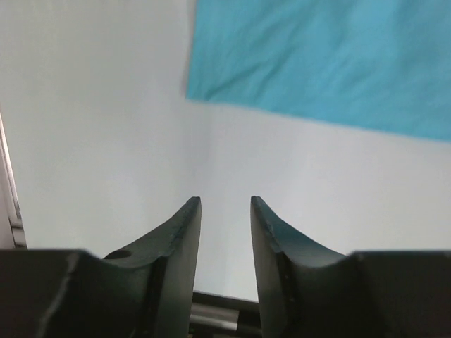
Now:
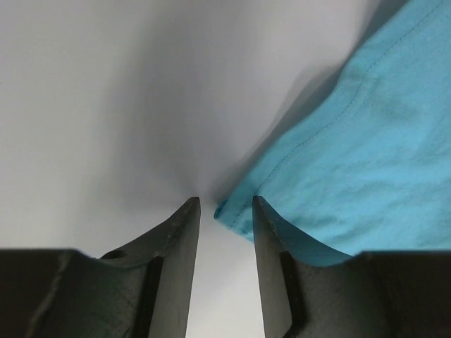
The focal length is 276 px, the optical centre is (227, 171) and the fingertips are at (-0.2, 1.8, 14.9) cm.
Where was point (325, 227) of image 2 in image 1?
[254, 73]
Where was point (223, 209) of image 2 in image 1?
[189, 88]
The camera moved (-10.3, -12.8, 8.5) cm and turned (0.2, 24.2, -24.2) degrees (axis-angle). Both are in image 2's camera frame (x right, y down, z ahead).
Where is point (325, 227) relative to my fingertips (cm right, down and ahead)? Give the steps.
Same point in image 1: (254, 73)
Lens distortion: small
With the camera's turn undone = (254, 73) rotated by (-0.2, -24.2, 24.2) degrees = (177, 68)
Shift in y = 68 − 227 = -159 px
Pixels from centre = 68 − 171 = -103 px
Depth = (focal length × move down − pixels from centre × move ahead) ÷ shift = (276 × (-12.8) − (-103) × 8.5) ÷ (-159) = (-3532.8 − (-875.5)) ÷ (-159) = -2657.3 ÷ (-159) = 16.7 cm
Right of the camera = (x − centre x) × depth ÷ focal length = (325 − 227) × 16.7 ÷ 276 = 5.9 cm
Down from the camera = (y − centre y) × depth ÷ focal length = (227 − 171) × 16.7 ÷ 276 = 3.4 cm
Offset = (right, down, depth) − fingertips = (5.9, 3.4, 16.7) − (-0.2, 1.8, 14.9) = (6.1, 1.6, 1.8) cm
Between the fingers? no
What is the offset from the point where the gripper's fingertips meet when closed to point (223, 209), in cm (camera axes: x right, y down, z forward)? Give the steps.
Same point in image 1: (189, 88)
Lens distortion: small
With the camera's turn undone = (189, 88) rotated by (-0.2, -24.2, 24.2) degrees = (105, 42)
Shift in y = 42 − 209 = -167 px
Pixels from centre = 42 − 171 = -129 px
Depth = (focal length × move down − pixels from centre × move ahead) ÷ shift = (276 × (-12.8) − (-129) × 8.5) ÷ (-167) = (-3532.8 − (-1096.5)) ÷ (-167) = -2436.3 ÷ (-167) = 14.6 cm
Right of the camera = (x − centre x) × depth ÷ focal length = (223 − 227) × 14.6 ÷ 276 = -0.2 cm
Down from the camera = (y − centre y) × depth ÷ focal length = (209 − 171) × 14.6 ÷ 276 = 2.0 cm
Offset = (right, down, depth) − fingertips = (-0.2, 2.0, 14.6) − (-0.2, 1.8, 14.9) = (0.0, 0.2, -0.3) cm
Between the fingers? yes
